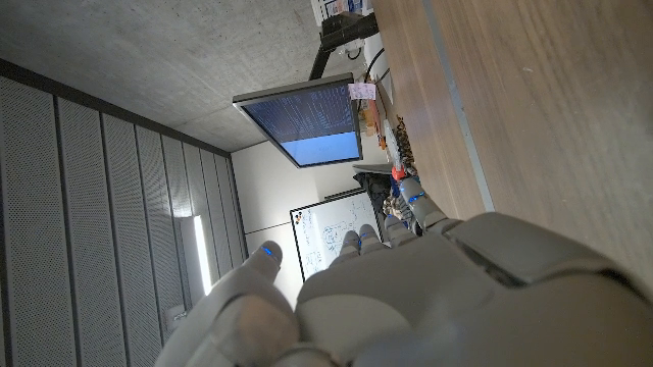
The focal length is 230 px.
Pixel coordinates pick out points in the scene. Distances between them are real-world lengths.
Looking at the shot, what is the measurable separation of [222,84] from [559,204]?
1.773 m

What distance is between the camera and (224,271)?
2080mm

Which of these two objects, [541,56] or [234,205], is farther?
[234,205]

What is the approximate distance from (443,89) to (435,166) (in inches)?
5.27

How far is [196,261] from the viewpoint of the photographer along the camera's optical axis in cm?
167.8

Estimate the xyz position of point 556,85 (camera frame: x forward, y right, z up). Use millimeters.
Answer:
(133, 134, 59)

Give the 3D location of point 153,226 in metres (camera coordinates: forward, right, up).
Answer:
(1.528, -1.176, -0.199)

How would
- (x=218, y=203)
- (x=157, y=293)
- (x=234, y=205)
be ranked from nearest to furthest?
(x=157, y=293) < (x=218, y=203) < (x=234, y=205)

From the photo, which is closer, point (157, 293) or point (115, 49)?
point (115, 49)

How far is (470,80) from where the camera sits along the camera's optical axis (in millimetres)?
217

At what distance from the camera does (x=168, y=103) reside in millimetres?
1582

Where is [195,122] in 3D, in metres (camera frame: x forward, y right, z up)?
(1.900, -1.111, 0.556)

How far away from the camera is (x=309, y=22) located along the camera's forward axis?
1.234m

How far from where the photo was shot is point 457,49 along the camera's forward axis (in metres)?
0.227

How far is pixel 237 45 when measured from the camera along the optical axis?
125.9cm

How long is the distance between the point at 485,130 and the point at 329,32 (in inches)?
22.74

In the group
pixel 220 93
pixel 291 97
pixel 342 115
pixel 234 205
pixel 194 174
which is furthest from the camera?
pixel 234 205

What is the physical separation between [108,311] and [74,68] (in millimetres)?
1158

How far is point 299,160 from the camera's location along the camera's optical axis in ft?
3.934

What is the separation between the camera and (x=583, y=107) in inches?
4.77

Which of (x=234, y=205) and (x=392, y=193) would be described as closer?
(x=392, y=193)

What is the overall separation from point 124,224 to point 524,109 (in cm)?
182.0

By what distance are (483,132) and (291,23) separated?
4.302 feet
